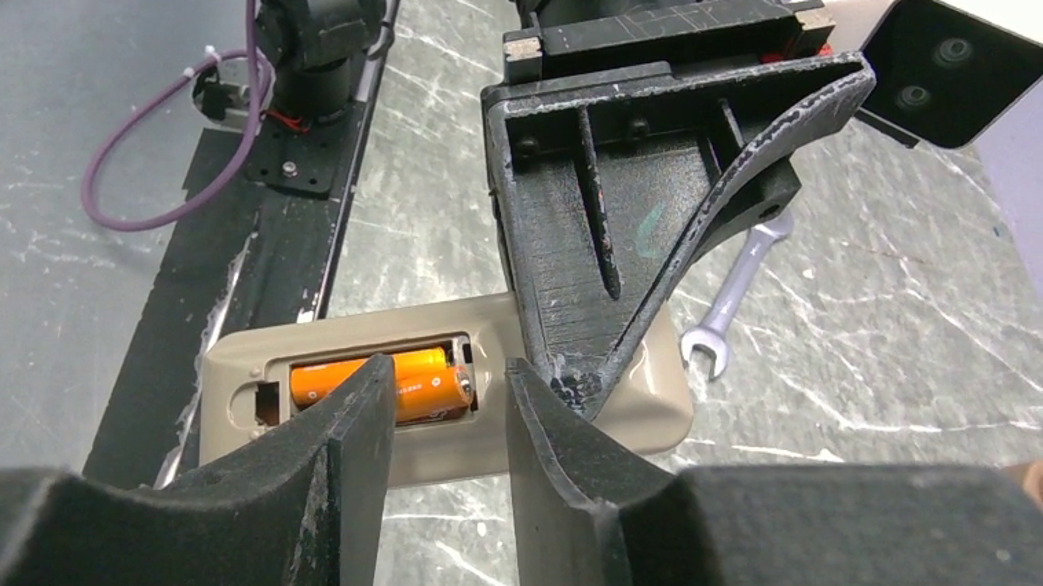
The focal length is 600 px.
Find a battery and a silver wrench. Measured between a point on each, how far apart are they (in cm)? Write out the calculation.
Battery: at (432, 395), depth ≈ 15.0 cm
Silver wrench: at (705, 339), depth ≈ 50.6 cm
Gap across the image ≈ 20.9 cm
Depth gap = 50.6 - 15.0 = 35.6 cm
Straight-line distance = sqrt(gap across the image^2 + depth gap^2) = sqrt(20.9^2 + 35.6^2) = 41.3 cm
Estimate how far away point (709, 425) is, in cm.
47.6
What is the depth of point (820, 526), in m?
0.031
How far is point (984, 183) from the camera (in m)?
0.684
